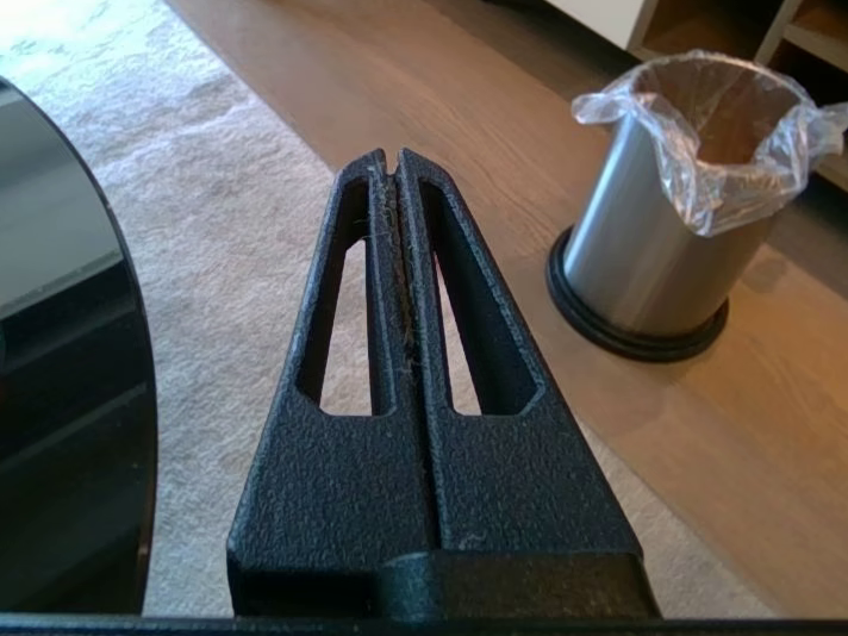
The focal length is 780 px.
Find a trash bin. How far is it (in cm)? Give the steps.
Pixel: (723, 128)
Endpoints: (615, 350), (735, 59)
Apparent size = √((735 - 615)² + (350 - 59)²) = 315 px
True size ≈ 36.6 cm
Distance from the camera = focal length · true size / apparent size = 780 · 36.6 / 315 = 90.6 cm
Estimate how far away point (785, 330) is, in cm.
99.7
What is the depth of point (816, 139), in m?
0.74
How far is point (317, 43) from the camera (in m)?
1.41
